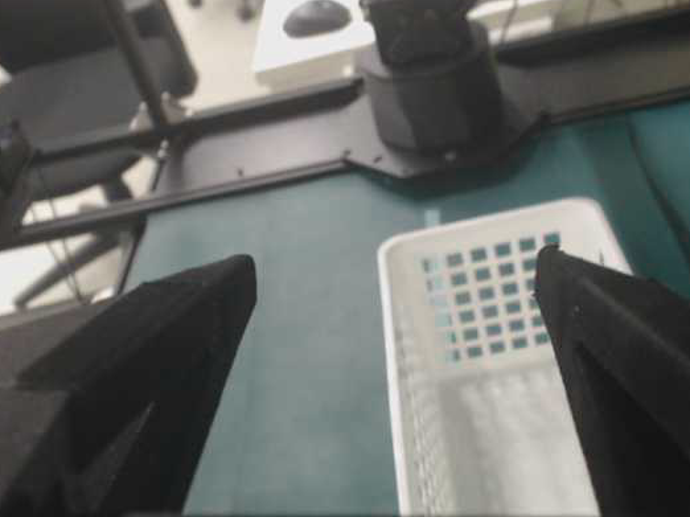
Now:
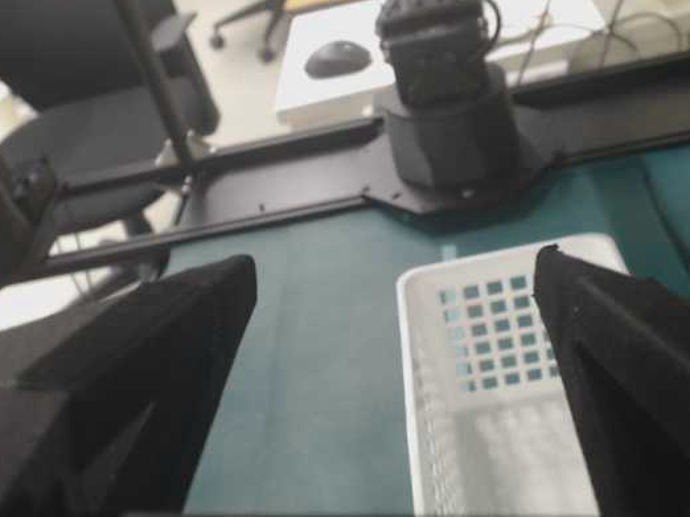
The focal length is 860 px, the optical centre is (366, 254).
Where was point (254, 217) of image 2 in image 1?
[232, 183]
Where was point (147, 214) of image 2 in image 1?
[123, 180]
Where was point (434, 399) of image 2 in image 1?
[417, 371]
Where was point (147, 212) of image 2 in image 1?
[123, 177]
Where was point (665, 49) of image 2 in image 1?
[651, 5]
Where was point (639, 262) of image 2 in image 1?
[627, 229]
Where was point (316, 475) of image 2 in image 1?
[299, 447]
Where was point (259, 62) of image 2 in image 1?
[238, 20]
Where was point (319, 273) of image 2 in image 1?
[299, 239]
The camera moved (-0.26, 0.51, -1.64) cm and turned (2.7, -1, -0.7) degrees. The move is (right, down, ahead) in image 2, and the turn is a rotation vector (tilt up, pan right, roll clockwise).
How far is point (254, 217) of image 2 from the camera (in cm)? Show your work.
Same point in image 1: (232, 183)
Lens distortion: small
Corrected for the turn = (232, 183) rotated by (-2.7, 1, 0.7) degrees = (248, 222)
Disparity in x = 248 - 254 = -6 px, too small to triangulate
Depth ≈ 86.0 cm
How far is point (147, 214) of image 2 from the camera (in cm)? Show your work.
Same point in image 1: (123, 180)
Lens distortion: small
Corrected for the turn = (123, 180) rotated by (-2.7, 1, 0.7) degrees = (141, 218)
Disparity in x = 141 - 147 = -6 px, too small to triangulate
Depth ≈ 171.9 cm
